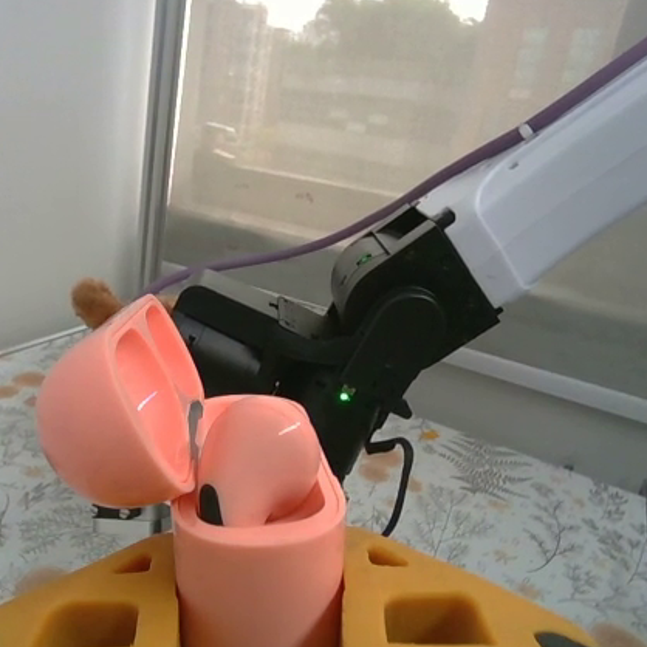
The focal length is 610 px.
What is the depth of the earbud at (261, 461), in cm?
7.1
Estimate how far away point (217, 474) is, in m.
0.071
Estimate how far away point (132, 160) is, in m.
0.928
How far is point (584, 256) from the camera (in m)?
0.721
